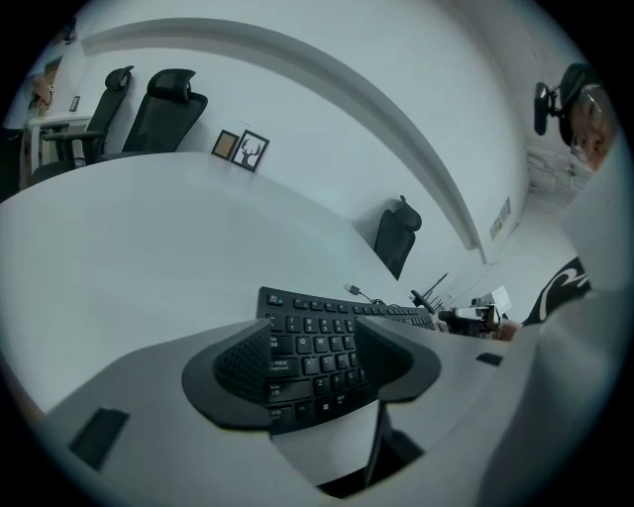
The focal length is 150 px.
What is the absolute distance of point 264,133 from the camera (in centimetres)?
63.4

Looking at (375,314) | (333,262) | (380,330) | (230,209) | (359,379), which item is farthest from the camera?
(333,262)

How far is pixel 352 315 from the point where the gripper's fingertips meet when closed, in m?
0.086

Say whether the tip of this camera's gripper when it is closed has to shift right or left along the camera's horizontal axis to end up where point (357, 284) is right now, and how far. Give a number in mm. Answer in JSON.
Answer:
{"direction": "right", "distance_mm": 86}

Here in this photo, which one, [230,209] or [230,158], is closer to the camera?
[230,209]

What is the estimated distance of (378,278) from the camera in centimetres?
43.7

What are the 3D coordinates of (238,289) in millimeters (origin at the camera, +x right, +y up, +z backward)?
(-90, -44, -159)

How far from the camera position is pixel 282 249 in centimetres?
28.1

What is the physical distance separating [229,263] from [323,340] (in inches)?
5.78

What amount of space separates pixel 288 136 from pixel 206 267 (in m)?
0.808

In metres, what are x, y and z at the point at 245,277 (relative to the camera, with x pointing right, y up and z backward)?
(-0.090, -0.033, -0.178)

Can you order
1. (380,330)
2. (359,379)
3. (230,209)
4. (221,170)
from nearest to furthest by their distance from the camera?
(380,330) → (359,379) → (230,209) → (221,170)

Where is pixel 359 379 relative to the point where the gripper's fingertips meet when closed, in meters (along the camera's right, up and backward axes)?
(0.036, -0.077, -0.011)

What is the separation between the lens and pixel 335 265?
13.66 inches

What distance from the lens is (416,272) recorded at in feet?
4.445

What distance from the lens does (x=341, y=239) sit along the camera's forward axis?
54.7 centimetres

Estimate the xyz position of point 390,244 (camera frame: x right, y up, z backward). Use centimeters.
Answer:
(49.3, 5.0, -92.5)

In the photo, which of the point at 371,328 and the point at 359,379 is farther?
the point at 359,379

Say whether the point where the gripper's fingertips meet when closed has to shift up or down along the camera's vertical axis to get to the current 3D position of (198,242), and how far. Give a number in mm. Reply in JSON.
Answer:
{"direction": "up", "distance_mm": 66}

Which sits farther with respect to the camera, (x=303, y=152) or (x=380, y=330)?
(x=303, y=152)

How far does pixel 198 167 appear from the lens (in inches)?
14.59

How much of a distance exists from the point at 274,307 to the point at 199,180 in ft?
1.293

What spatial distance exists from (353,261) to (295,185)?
23.45 inches

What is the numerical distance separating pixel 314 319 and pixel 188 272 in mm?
147

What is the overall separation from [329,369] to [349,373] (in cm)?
2.4

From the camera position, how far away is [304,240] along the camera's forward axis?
0.367m

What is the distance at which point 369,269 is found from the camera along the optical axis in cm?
45.3
